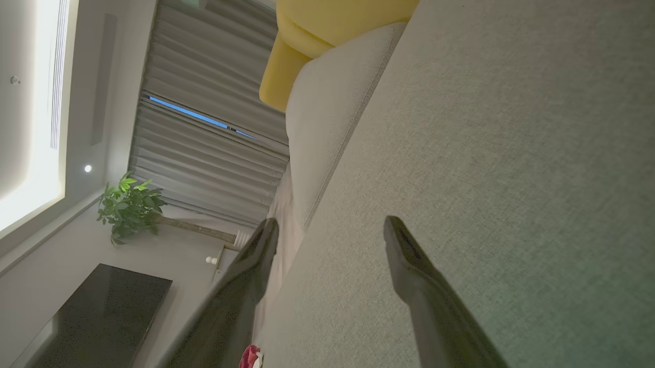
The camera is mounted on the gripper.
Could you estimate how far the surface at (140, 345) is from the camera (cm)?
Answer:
By my estimate, the surface at (140, 345) is 200 centimetres from the camera.
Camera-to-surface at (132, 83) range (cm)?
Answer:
The surface at (132, 83) has a depth from the camera of 321 centimetres.
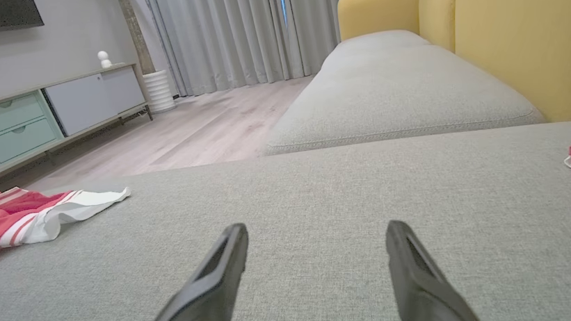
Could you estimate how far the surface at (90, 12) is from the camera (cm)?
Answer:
By my estimate, the surface at (90, 12) is 318 centimetres from the camera.
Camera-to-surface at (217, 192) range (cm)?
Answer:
The surface at (217, 192) has a depth from the camera of 40 centimetres.
